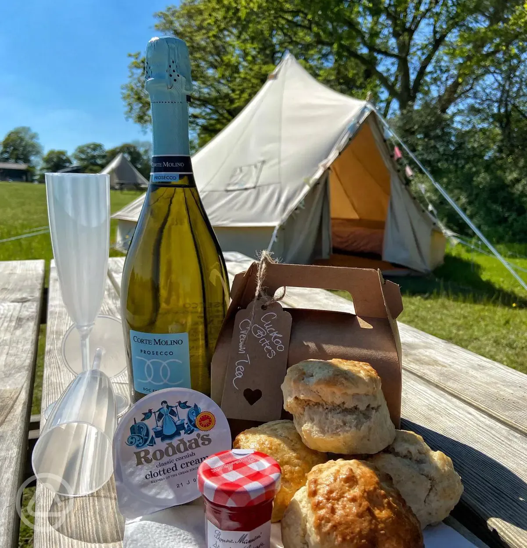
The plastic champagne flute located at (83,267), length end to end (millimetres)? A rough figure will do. I make the plastic champagne flute located at (83,267) about 188 mm.
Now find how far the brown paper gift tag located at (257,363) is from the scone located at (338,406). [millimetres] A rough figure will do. Roughly 84 mm.
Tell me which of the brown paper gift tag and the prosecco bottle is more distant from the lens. That would be the prosecco bottle.
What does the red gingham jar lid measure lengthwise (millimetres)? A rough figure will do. close to 46 mm
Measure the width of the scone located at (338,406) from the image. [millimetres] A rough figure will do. Approximately 65 mm.
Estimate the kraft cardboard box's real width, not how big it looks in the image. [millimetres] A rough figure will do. About 148 mm.
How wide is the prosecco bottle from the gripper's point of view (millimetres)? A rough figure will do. Around 77 mm across.
